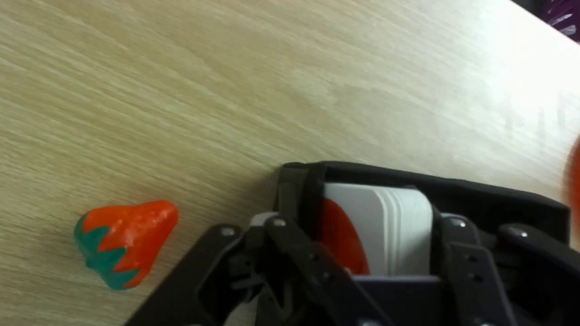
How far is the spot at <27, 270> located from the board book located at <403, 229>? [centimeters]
19.5cm
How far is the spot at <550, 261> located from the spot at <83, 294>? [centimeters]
21.8cm
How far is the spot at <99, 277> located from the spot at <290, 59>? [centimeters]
17.4cm
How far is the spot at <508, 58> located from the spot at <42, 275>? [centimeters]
35.4cm
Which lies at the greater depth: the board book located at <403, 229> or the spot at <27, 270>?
the spot at <27, 270>
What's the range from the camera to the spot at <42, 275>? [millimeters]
182mm
